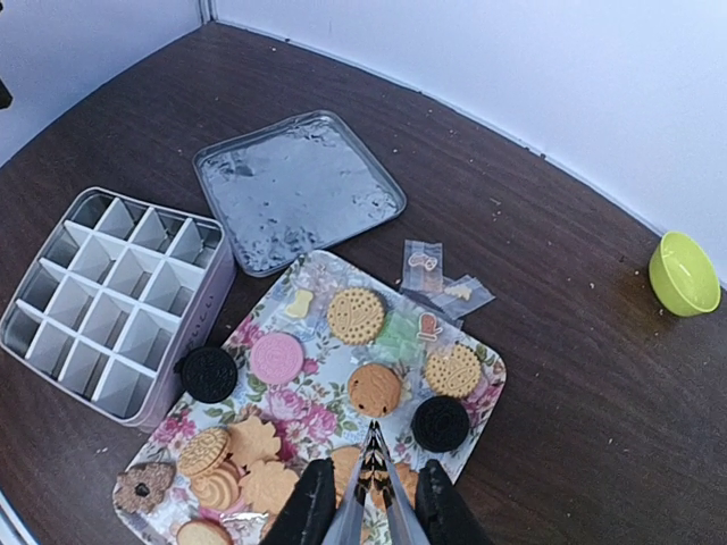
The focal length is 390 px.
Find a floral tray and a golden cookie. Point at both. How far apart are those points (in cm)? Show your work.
Floral tray: pixel (309, 400), depth ≈ 29.3 cm
Golden cookie: pixel (375, 390), depth ≈ 29.5 cm
Gap across the image ≈ 5.3 cm
Depth gap = 29.5 - 29.3 = 0.2 cm
Distance = √(gap across the image² + depth gap²) = √(5.3² + 0.2²) = 5.3 cm
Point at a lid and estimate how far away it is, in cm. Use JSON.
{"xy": [298, 187], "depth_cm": 40.3}
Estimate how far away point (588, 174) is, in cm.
48.7
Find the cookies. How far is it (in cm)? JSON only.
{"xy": [264, 483], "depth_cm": 23.7}
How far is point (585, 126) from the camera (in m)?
0.440
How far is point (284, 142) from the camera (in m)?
0.437
